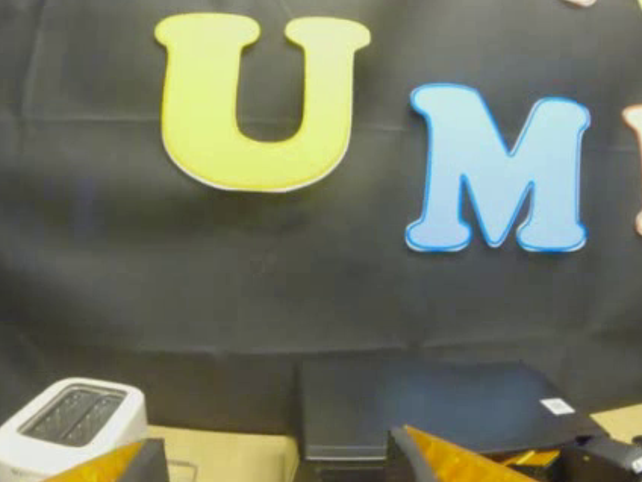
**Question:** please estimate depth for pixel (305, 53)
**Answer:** 736 mm.

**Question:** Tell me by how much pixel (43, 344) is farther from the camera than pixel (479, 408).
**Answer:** 158 mm.

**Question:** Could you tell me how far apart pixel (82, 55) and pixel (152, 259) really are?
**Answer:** 403 mm.

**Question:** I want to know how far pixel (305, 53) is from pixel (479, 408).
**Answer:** 645 mm.

